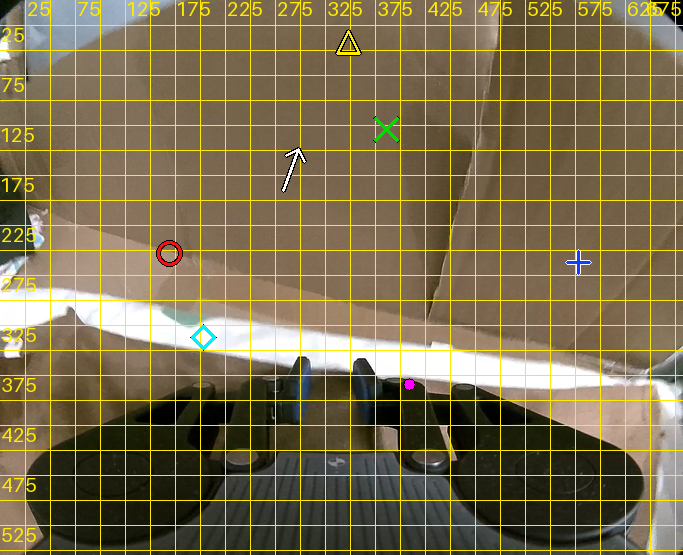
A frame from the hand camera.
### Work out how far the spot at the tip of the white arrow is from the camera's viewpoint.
Approx. 0.180 meters.

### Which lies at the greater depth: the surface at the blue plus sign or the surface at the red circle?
The surface at the red circle.

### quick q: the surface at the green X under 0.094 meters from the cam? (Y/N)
N.

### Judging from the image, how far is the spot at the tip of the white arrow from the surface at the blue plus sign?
Approx. 0.182 meters.

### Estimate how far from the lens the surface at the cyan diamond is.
Approx. 0.191 meters.

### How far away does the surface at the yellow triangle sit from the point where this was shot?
Approx. 0.125 meters.

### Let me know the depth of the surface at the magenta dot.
Approx. 0.094 meters.

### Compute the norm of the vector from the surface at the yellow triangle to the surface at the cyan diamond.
Approx. 0.194 meters.

